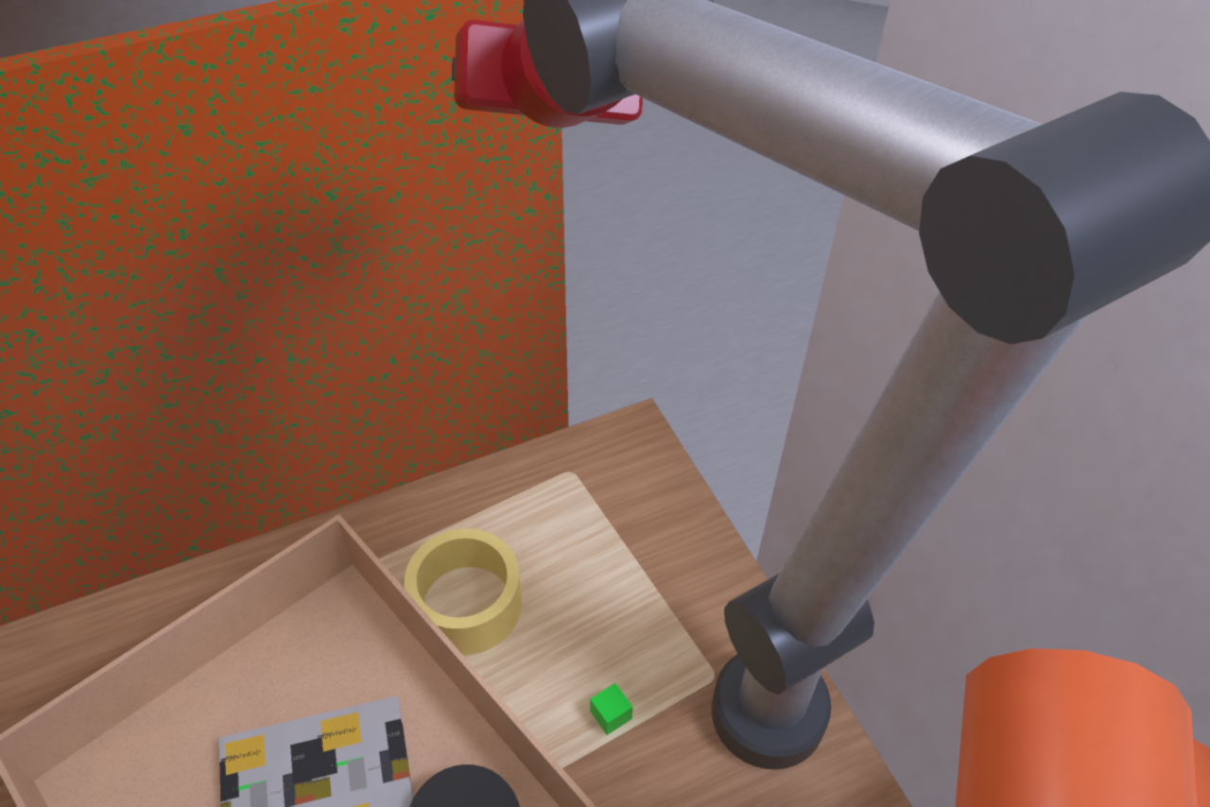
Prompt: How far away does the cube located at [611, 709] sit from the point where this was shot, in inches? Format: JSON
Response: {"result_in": 32.4}

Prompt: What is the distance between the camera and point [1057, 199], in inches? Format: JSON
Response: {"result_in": 13.4}

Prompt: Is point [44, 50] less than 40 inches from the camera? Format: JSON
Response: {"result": true}

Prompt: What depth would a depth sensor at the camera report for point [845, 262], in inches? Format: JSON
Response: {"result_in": 40.0}

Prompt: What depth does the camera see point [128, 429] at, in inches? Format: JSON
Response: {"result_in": 44.5}

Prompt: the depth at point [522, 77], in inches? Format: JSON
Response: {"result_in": 24.3}

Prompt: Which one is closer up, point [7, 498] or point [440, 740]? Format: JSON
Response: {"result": "point [440, 740]"}

